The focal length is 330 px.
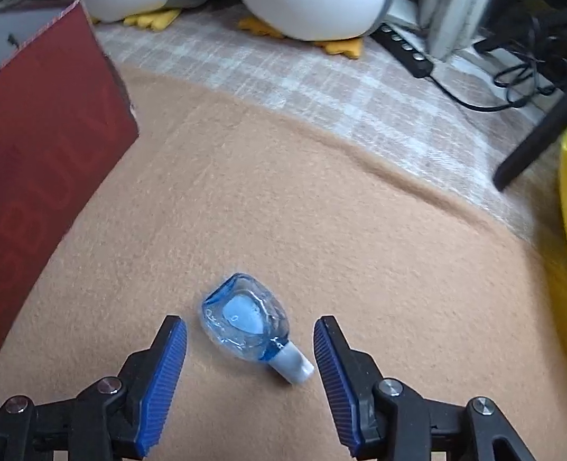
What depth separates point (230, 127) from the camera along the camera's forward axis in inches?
7.65

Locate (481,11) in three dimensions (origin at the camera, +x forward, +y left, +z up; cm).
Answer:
(19.6, -17.8, 18.9)

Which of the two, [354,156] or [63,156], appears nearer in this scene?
[63,156]

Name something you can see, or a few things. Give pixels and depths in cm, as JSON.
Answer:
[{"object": "tan mat", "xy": [300, 201], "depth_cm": 17.6}, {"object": "small blue bottle", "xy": [245, 322], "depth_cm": 13.4}, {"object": "white cap", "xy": [294, 367], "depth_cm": 13.1}]

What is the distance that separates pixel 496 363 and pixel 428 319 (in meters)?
0.055

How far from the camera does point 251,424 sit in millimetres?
130

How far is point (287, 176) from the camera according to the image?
182 millimetres

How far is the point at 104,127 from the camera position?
0.504ft

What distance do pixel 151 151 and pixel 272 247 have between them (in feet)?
0.316

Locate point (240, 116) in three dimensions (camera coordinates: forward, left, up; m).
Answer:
(0.198, 0.027, 0.073)

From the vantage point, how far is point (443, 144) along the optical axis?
201mm

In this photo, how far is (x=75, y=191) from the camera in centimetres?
15.4

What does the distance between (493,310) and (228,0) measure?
347mm

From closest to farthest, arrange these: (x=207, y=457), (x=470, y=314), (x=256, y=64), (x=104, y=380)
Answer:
1. (x=104, y=380)
2. (x=207, y=457)
3. (x=470, y=314)
4. (x=256, y=64)

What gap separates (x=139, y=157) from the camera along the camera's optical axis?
7.18 inches

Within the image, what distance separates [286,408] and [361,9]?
0.830ft

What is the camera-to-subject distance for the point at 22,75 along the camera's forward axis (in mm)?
89

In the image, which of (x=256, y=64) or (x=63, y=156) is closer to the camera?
(x=63, y=156)
